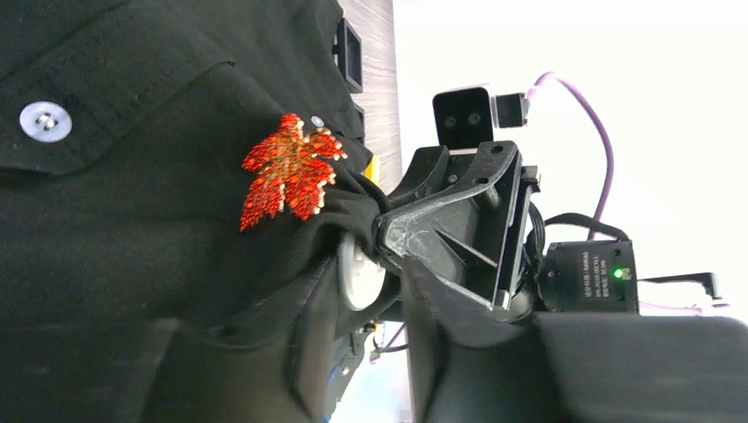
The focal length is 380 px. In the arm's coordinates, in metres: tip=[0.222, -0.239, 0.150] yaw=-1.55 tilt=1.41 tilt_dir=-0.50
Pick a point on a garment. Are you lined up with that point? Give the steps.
Garment: pixel (175, 75)
Where the gripper would land if lowered straight down: (365, 259)
Error right in the picture ≈ 0.008 m, after correcting for the viewing angle (in raw pixels, the point is left of the landing spot)
Error up in the picture ≈ 0.101 m
Picture right, in the arm's axes = (cos(yaw), sin(yaw)) = (cos(-1.55), sin(-1.55)) = (0.021, -1.000)
Picture up, in the arm's axes = (-sin(yaw), cos(yaw)) = (1.000, 0.021)
Move = error right × picture right + error up × picture up = 0.008 × (0.021, -1.000) + 0.101 × (1.000, 0.021) = (0.101, -0.006) m
Goal = tip + move = (0.222, -0.239) + (0.101, -0.006) = (0.323, -0.245) m
Distance to move = √(0.101² + (-0.006)²) = 0.101 m
Lined up (within 0.02 m)? 0.101 ≥ 0.02, so no
